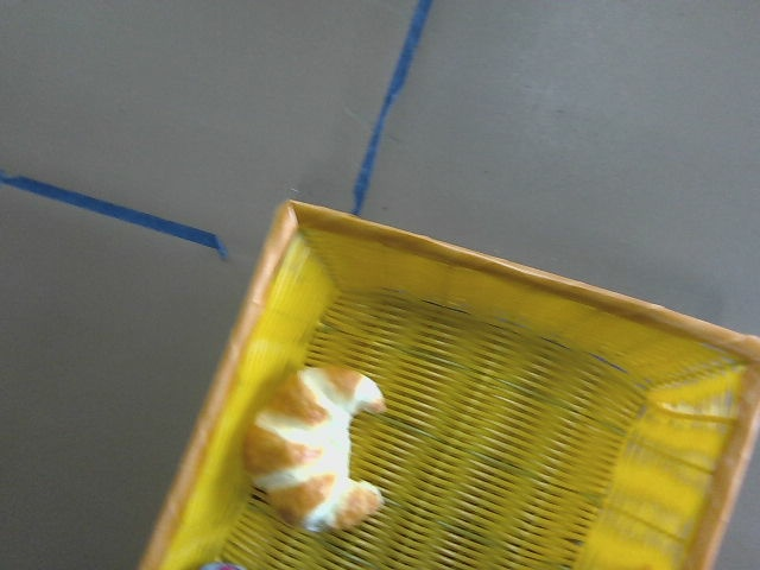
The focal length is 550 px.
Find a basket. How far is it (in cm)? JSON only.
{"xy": [568, 424], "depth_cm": 35.2}
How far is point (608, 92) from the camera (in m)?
0.378
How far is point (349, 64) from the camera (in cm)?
40.0
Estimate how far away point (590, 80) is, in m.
0.381
